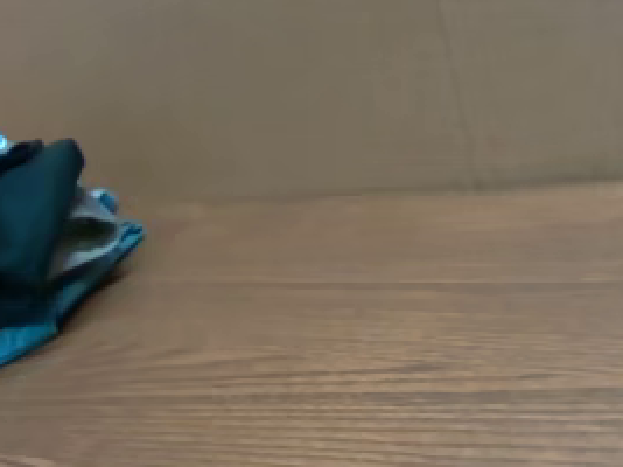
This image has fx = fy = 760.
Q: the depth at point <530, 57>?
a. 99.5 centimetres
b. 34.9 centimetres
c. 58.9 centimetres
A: c.
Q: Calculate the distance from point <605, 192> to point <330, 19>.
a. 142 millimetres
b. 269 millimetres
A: b.
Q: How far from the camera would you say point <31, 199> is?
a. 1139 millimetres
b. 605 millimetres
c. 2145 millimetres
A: b.
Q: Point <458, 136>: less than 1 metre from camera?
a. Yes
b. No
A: a.
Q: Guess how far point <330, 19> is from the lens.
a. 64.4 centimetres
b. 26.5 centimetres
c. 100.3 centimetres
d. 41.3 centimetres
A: a.
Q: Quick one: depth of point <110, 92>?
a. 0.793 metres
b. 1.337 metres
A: a.
